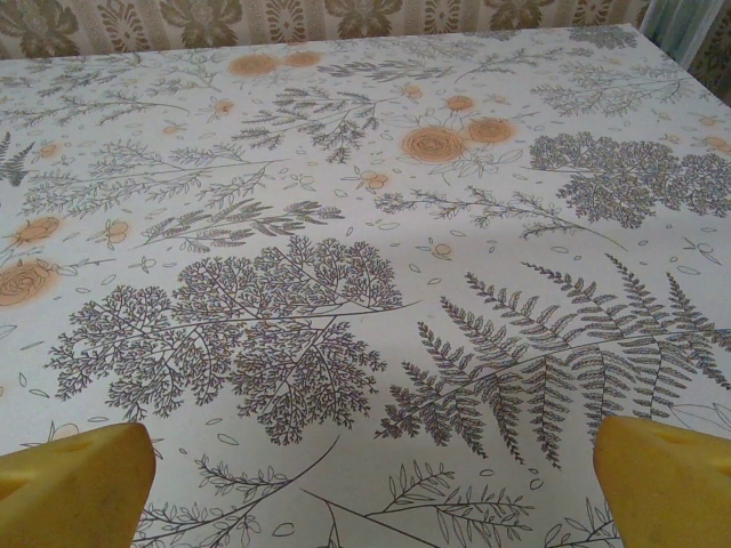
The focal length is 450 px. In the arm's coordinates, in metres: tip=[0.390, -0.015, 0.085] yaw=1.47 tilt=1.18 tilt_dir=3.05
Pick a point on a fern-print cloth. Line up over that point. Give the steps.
Fern-print cloth: at (371, 274)
Where the gripper would land: (379, 528)
Offset right in the picture: about -0.001 m
Offset up in the picture: about 0.109 m
Picture right, in the arm's axes = (cos(yaw), sin(yaw)) = (cos(1.47), sin(1.47)) = (0.101, 0.995)
Picture up, in the arm's axes = (-sin(yaw), cos(yaw)) = (-0.995, 0.101)
Move = offset right * picture right + offset up * picture up = -0.001 * (0.101, 0.995) + 0.109 * (-0.995, 0.101) = (-0.109, 0.010) m
Target = tip + move = (0.390, -0.015) + (-0.109, 0.010) = (0.281, -0.005) m
Distance to move = sqrt((-0.109)^2 + 0.010^2) = 0.109 m
Lined up already (within 0.02 m)? 0.109 >= 0.02, so no
